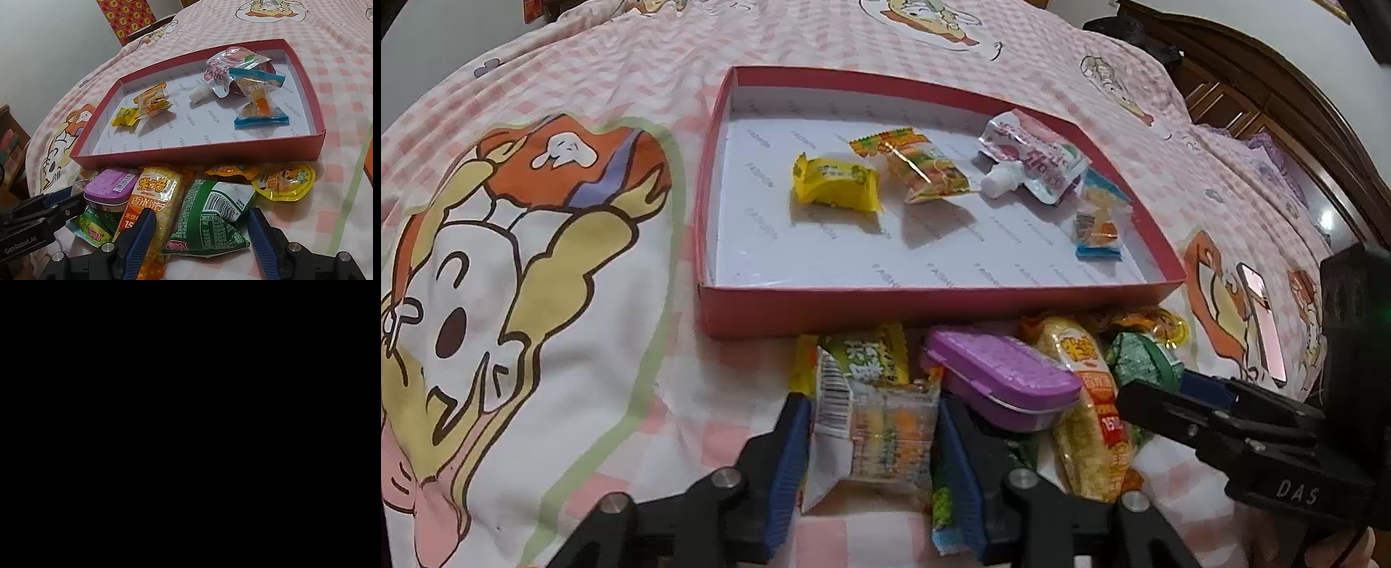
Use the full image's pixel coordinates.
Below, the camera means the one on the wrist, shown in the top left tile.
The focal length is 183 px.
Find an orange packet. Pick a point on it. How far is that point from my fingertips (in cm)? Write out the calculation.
Where the fingertips would meet: pixel (204, 214), depth ≈ 12.9 cm
Orange packet: pixel (232, 170), depth ≈ 12.6 cm
Ahead = object depth - fingertip depth = 12.6 - 12.9 = -0.3 cm
Right of the fingertips ≈ 1.9 cm
Down from the fingertips ≈ -3.3 cm
Straight-line distance = √(ahead² + right² + down²) = √((-0.3)² + 1.9² + (-3.3)²) = 3.8 cm
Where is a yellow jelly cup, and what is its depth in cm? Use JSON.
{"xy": [285, 183], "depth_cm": 11.1}
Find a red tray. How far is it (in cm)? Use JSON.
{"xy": [203, 155], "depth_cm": 13.6}
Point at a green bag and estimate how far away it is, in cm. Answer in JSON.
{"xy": [217, 217], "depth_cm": 10.2}
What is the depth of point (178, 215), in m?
0.129
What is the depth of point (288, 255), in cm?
6.8
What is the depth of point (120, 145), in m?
0.215
